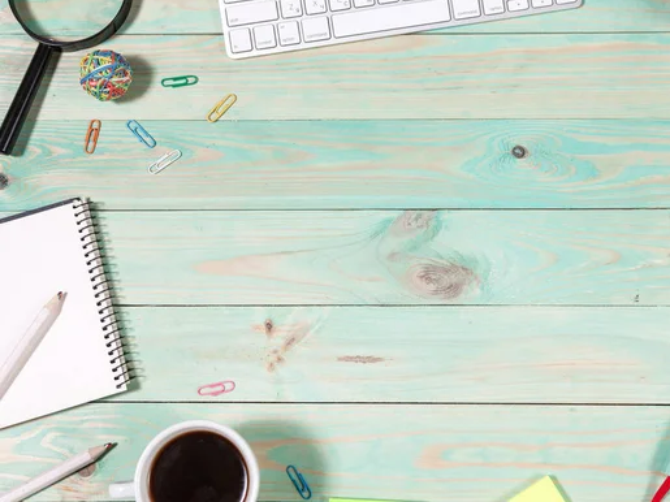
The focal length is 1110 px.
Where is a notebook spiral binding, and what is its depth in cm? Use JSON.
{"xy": [103, 293], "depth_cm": 87.4}
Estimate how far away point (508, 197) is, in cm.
89.3
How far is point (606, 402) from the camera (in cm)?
87.6
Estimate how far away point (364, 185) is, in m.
0.893
